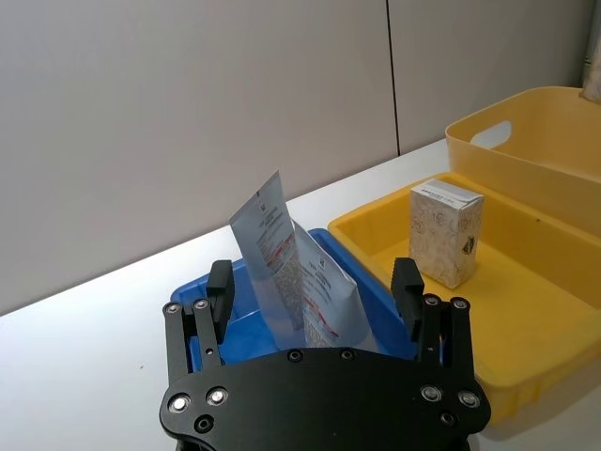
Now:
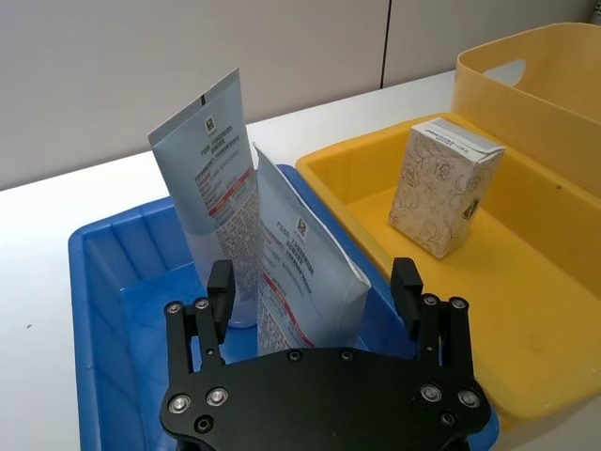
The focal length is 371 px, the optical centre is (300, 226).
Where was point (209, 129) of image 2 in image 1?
[263, 210]
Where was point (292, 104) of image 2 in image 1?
[325, 180]
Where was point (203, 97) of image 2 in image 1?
[257, 192]
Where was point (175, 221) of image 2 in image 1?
[245, 276]
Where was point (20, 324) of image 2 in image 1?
[135, 366]
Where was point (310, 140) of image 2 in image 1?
[341, 207]
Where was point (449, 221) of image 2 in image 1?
[452, 257]
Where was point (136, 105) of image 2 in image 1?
[204, 197]
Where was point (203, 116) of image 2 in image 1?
[258, 203]
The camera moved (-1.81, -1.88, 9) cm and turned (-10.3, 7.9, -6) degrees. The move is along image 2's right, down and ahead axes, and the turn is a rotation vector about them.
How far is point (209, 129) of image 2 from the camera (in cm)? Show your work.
In image 1: (263, 210)
Lens distortion: small
Corrected for the turn = (263, 210) rotated by (10.3, -7.9, 6) degrees = (214, 134)
Shift in x = 214 - 209 = 5 px, too small to triangulate
Estimated depth: about 16.4 cm
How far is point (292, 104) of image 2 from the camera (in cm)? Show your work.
In image 1: (325, 180)
Lens distortion: small
Corrected for the turn = (325, 180) rotated by (10.3, -7.9, 6) degrees = (282, 110)
Shift in x = 282 - 292 = -10 px
Pixels from centre = 282 - 300 = -18 px
Depth = (focal length * move right - pixels from centre * move ahead) / shift = (371 * (-1.81) - (-18) * 9) / (-10) = (-671.51 - (-162)) / (-10) = -509.51 / (-10) = 51.0 cm
